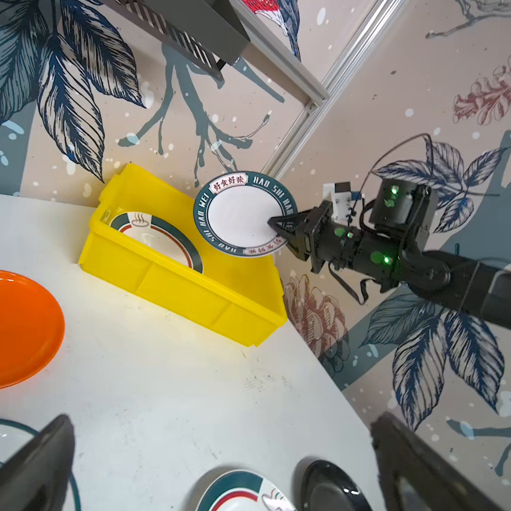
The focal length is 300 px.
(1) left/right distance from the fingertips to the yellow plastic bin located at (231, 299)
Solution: Right 1.6 cm
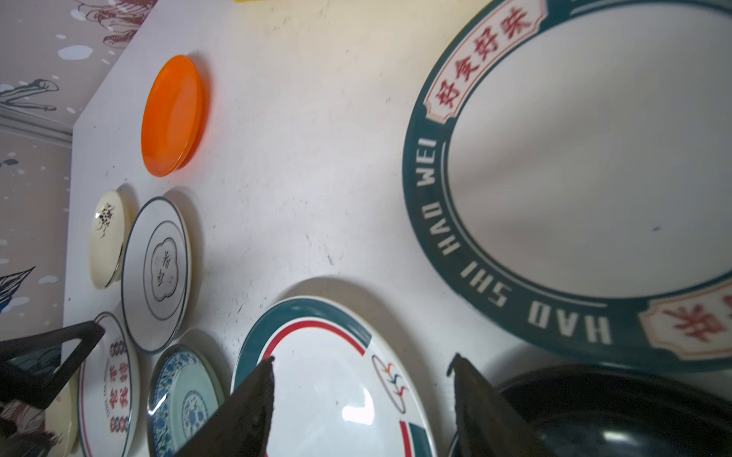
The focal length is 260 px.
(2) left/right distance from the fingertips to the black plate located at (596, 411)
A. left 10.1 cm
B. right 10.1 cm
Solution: B. right 10.1 cm
